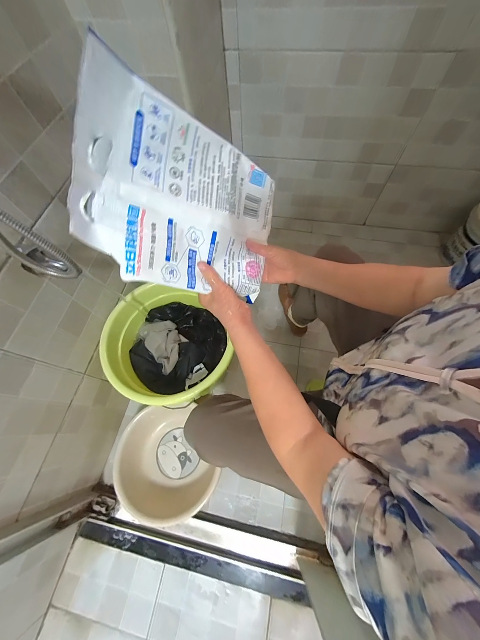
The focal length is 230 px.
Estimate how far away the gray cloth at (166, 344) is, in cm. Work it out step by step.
Edges: (145, 322), (174, 366)
Physical span ~ 16.6 cm
Apparent span = sqrt((174 - 145)**2 + (366 - 322)**2) = 53 px
Depth = focal length * physical span / apparent span = 230 * 16.6 / 53 = 72.0 cm
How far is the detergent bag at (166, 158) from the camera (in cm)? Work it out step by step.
Edges: (90, 28), (251, 302)
Physical span ~ 50.9 cm
Apparent span = sqrt((251 - 90)**2 + (302 - 28)**2) = 318 px
Depth = focal length * physical span / apparent span = 230 * 50.9 / 318 = 36.8 cm
